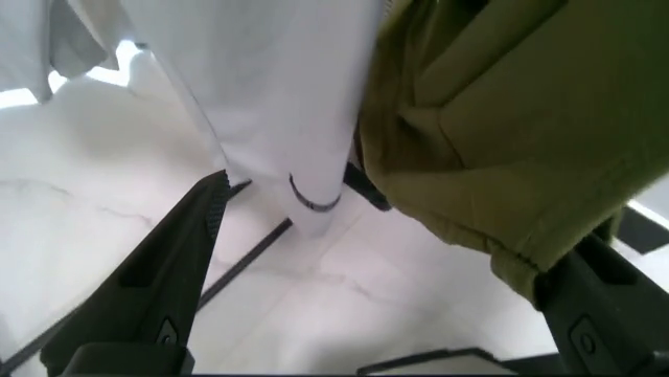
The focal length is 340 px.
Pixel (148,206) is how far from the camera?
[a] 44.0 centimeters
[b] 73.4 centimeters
[b] 73.4 centimeters
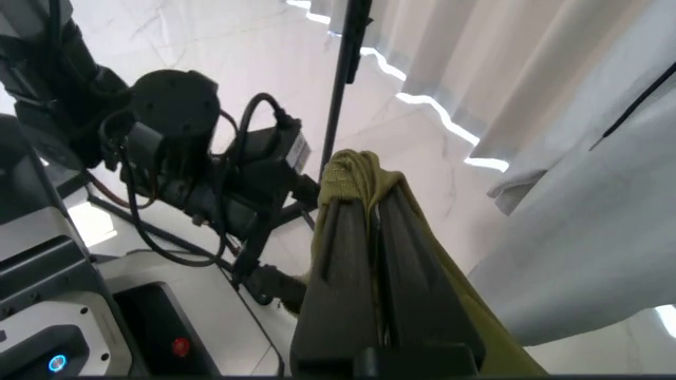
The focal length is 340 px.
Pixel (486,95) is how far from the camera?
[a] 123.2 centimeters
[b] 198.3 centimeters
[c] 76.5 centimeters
[a] 123.2 centimeters
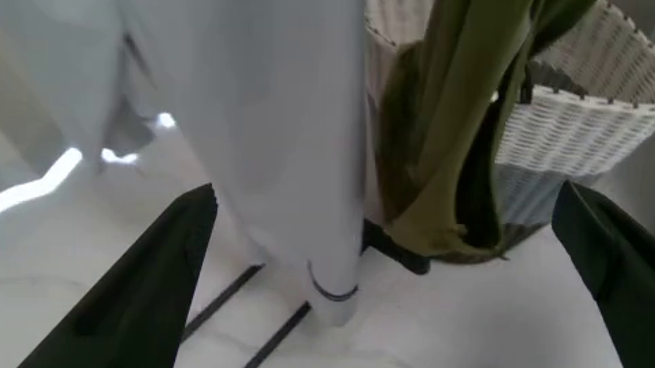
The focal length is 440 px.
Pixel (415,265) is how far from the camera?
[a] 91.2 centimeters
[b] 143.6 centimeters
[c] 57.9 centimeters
[a] 91.2 centimeters
